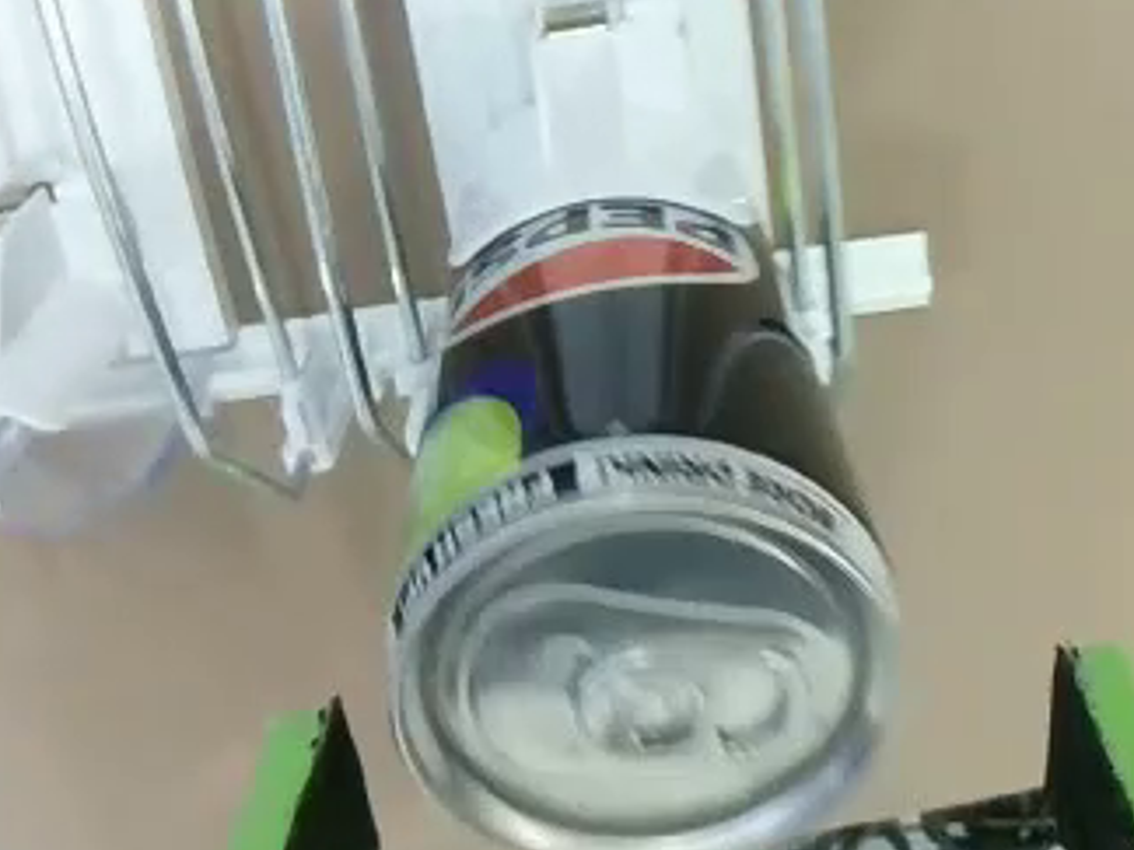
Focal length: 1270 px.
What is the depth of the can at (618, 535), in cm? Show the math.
Real size ≈ 4.7 cm
Endpoints: (411, 535), (873, 535)
Size in the image = 873 − 411 = 462 px
Depth = focal length × real size ÷ size in the image = 1270 × 4.7 ÷ 462 = 12.9 cm
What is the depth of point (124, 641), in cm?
30.2
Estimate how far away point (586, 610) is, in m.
0.12
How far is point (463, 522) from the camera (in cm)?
12.3
